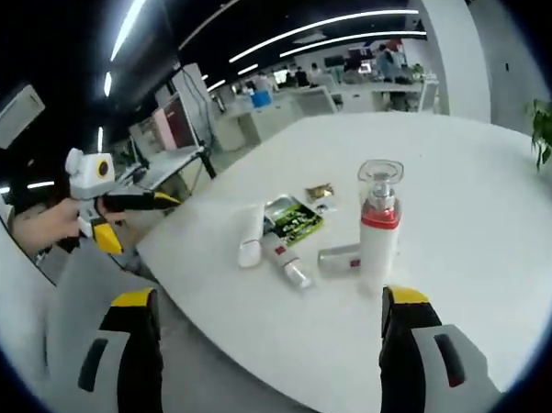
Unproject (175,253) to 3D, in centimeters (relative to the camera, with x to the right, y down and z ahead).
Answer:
(-24.5, 11.7, 42.4)

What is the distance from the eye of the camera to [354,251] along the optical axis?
0.246m

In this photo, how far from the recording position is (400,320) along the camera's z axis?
6.0 cm

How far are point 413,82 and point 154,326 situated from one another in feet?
11.224

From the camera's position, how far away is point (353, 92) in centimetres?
190.8

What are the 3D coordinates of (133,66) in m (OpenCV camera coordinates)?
(-0.568, -0.568, 0.467)

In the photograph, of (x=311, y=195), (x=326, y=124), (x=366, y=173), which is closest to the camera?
(x=366, y=173)

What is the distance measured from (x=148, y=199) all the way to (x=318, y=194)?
35.0 centimetres

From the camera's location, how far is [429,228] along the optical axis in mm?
256

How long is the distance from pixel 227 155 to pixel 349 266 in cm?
370.6

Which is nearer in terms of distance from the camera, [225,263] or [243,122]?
[225,263]

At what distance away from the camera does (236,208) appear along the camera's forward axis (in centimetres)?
50.7

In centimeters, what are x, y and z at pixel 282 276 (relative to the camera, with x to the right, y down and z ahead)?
(1.0, 11.0, 29.1)

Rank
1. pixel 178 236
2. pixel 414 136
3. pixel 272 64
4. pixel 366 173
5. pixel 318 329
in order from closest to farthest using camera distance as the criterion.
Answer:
pixel 366 173, pixel 318 329, pixel 178 236, pixel 414 136, pixel 272 64

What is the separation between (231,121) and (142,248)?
134.72 inches

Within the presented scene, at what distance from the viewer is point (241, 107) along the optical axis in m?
3.104

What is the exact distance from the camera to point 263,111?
2.701 m

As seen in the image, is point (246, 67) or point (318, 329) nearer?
point (318, 329)

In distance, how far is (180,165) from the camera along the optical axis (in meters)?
0.633

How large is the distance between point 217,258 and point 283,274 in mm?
150

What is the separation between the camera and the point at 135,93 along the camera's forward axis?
0.567m

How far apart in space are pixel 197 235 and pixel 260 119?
2.767 meters

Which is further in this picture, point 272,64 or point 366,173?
point 272,64
